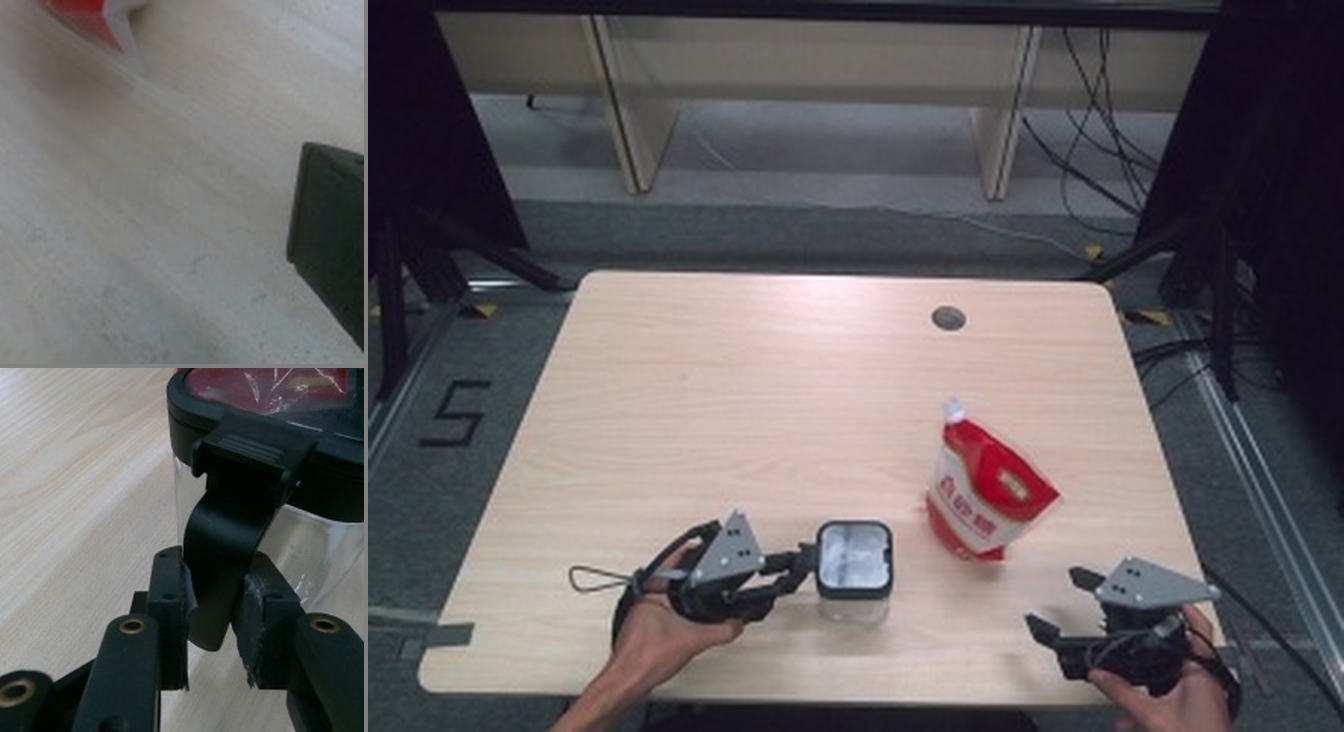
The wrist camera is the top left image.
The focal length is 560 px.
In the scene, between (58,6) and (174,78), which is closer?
(58,6)

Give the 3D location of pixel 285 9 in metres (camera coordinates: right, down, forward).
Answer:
(0.034, -0.059, 0.199)

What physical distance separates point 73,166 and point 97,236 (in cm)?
2.2

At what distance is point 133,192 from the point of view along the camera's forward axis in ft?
0.509

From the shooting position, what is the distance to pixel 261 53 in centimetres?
18.8

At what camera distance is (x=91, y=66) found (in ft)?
0.569

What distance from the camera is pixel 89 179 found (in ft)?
0.508

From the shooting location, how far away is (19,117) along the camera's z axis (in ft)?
0.525

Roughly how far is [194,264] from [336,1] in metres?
0.112

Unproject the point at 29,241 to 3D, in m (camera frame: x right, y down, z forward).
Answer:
(-0.039, 0.016, 0.143)

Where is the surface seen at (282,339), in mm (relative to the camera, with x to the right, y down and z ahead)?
(22, 37, 144)

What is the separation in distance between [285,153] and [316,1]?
0.215 ft

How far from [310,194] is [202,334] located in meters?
0.055

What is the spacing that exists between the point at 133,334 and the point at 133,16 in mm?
104

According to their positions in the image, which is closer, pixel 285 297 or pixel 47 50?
pixel 285 297

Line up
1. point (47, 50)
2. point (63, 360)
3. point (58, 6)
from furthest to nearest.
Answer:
point (47, 50)
point (58, 6)
point (63, 360)

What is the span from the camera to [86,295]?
0.457 feet

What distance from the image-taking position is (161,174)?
0.160 m

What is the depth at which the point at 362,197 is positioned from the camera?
0.088m

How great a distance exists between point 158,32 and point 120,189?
0.198 ft

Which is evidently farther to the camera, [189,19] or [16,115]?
[189,19]

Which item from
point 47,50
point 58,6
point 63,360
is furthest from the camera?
point 47,50

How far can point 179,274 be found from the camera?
0.147 m
